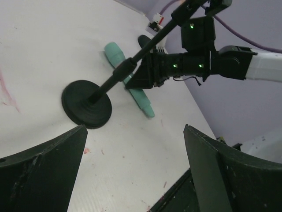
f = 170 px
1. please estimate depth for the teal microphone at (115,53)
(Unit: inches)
18.2 inches, roughly.
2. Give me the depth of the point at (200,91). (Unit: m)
Somewhere near 0.833 metres.
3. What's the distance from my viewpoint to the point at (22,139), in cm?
Around 25.1 centimetres.
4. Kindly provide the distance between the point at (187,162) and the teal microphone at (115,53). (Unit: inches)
Roughly 15.1 inches.
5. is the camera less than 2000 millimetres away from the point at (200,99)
yes
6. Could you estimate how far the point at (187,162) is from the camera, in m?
Depth: 0.526 metres.
